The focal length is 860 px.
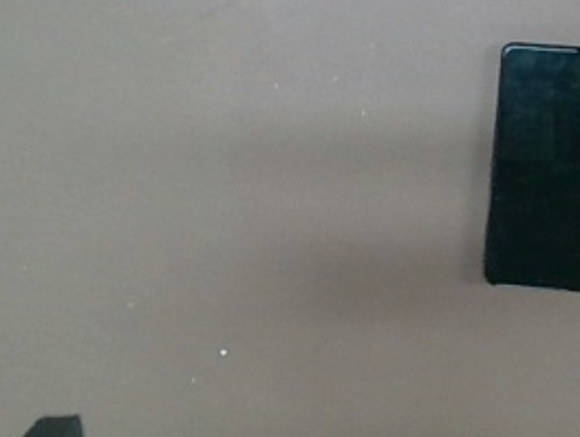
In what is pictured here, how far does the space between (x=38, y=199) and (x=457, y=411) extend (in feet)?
1.023

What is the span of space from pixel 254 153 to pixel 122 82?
95 mm

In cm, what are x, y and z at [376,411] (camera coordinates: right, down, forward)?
(6.0, 13.0, 59.1)

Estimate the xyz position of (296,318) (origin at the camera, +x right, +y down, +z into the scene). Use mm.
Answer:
(6, 66, 582)

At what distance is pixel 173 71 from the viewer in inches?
21.66

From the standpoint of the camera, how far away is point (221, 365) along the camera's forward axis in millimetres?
597

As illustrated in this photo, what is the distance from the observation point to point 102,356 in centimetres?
60.7

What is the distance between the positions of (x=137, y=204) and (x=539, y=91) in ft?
0.883

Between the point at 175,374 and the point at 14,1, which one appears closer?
the point at 14,1

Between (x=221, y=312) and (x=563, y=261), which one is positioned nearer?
(x=563, y=261)

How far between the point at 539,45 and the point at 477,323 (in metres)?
0.187

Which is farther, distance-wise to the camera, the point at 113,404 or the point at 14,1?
the point at 113,404

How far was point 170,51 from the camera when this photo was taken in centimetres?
54.7

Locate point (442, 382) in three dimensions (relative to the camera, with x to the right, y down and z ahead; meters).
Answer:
(0.103, 0.110, 0.580)

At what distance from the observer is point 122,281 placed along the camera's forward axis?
59.1cm

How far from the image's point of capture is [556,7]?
507mm

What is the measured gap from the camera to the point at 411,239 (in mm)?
557

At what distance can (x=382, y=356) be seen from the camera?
580 mm

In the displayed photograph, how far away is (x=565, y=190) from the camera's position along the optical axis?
53.1 centimetres

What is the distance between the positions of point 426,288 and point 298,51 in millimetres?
175

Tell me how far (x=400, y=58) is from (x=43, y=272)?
0.276m

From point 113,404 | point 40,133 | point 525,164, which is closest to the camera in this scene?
point 525,164

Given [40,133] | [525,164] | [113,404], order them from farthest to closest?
[113,404] > [40,133] > [525,164]
